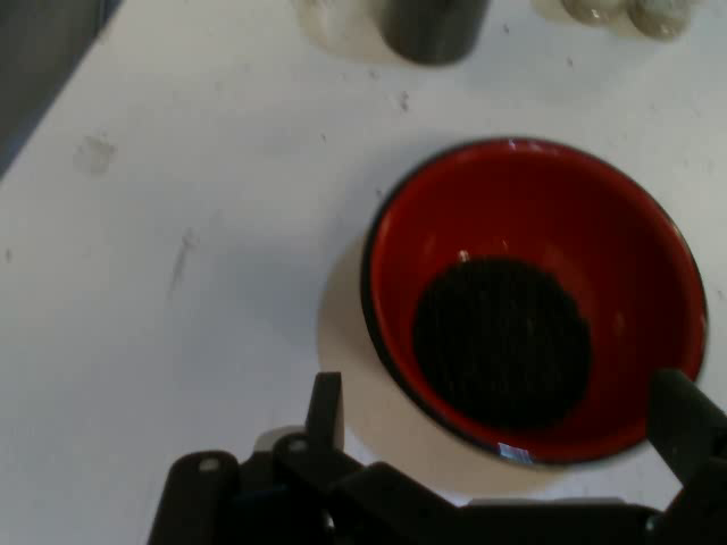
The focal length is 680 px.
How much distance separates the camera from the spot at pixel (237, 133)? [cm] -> About 39.7 cm.
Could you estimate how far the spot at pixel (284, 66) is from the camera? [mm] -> About 420 mm.
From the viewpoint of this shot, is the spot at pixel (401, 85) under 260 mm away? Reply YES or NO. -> NO.
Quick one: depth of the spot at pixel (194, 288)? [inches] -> About 14.0 in.
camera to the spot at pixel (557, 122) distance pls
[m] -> About 0.423 m.
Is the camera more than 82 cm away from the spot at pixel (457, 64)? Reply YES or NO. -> NO.
